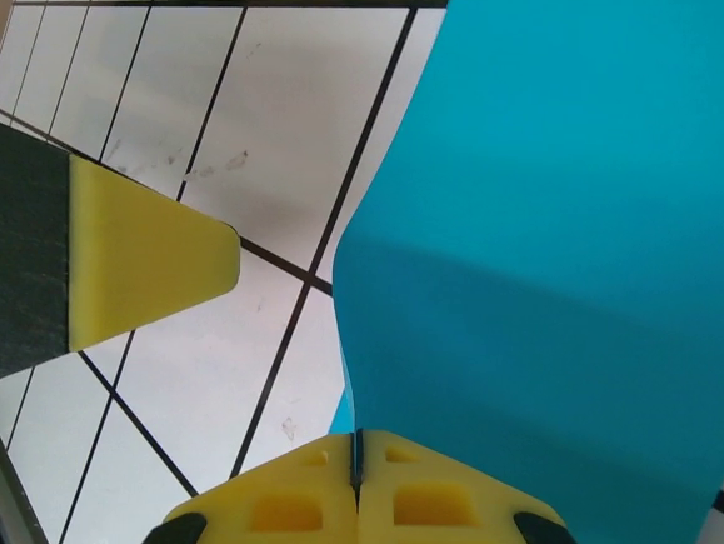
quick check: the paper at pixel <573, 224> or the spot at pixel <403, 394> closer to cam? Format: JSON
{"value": "paper at pixel <573, 224>"}
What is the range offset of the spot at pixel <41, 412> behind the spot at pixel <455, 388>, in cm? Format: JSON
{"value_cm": 16.3}
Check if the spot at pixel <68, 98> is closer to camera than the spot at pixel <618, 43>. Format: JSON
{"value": false}
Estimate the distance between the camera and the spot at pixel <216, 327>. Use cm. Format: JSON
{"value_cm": 20.4}
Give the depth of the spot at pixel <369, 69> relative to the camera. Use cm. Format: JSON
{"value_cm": 17.5}
